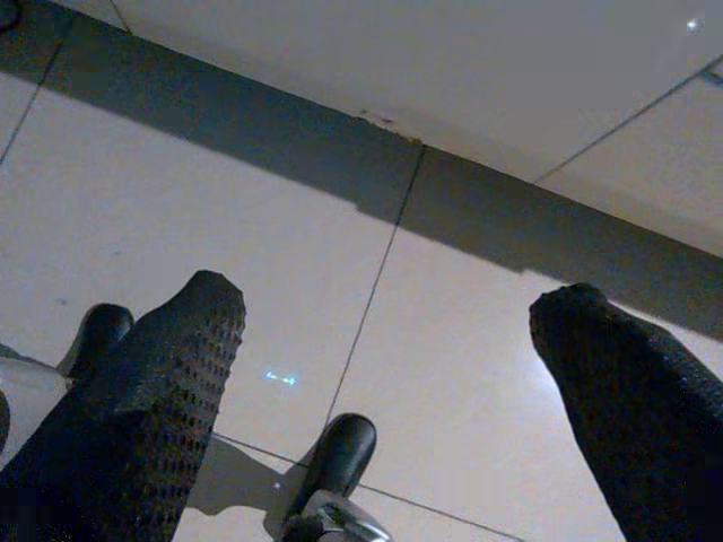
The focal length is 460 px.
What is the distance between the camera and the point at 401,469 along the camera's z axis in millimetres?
611

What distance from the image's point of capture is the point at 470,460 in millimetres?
620

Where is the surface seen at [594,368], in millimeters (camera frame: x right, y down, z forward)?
(42, 19, 80)

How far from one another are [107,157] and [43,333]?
0.258 meters

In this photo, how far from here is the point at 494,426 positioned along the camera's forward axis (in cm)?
62.9

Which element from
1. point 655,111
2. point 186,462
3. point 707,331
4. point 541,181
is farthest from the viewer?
point 707,331

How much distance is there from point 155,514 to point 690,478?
7.4 cm

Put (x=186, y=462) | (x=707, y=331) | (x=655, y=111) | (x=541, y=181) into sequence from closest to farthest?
(x=186, y=462)
(x=655, y=111)
(x=541, y=181)
(x=707, y=331)

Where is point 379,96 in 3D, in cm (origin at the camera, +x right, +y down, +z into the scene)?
(2.1, -19.9, 53.3)

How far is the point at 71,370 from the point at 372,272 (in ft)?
1.393

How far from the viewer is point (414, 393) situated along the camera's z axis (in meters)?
0.628

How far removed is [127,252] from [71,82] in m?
0.268

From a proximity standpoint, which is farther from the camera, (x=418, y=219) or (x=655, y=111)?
(x=418, y=219)

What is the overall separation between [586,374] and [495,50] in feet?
1.242

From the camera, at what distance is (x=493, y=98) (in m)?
0.456

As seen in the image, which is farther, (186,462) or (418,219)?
(418,219)

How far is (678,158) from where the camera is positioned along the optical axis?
443 mm

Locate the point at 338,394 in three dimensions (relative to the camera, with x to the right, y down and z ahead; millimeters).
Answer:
(-32, 179, 622)

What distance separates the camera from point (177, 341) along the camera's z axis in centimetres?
7.1

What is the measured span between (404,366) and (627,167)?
36.7 cm

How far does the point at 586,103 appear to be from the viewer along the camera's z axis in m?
0.414

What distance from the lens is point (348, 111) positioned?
0.589 metres

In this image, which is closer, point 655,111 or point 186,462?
point 186,462
